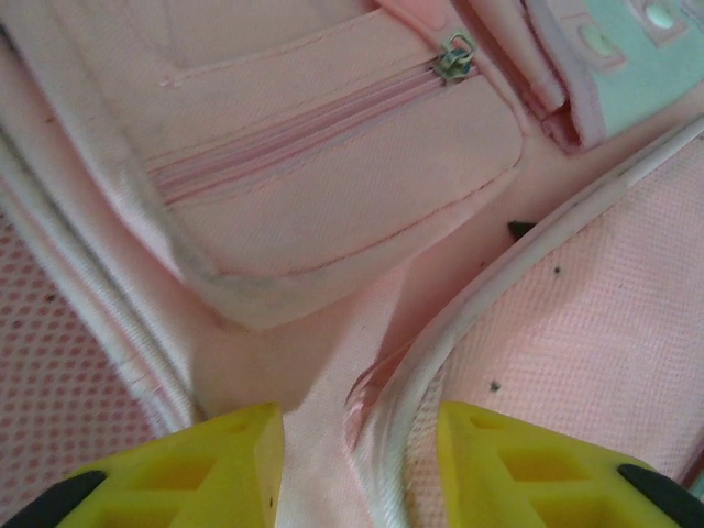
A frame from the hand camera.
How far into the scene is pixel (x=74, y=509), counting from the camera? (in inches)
2.2

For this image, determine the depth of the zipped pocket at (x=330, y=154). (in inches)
4.4

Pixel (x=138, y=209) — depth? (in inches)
3.6

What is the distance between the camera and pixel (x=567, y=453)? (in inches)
2.7

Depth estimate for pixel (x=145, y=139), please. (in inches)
3.8

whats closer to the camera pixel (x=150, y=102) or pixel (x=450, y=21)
pixel (x=150, y=102)

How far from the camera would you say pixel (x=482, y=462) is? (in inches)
2.6

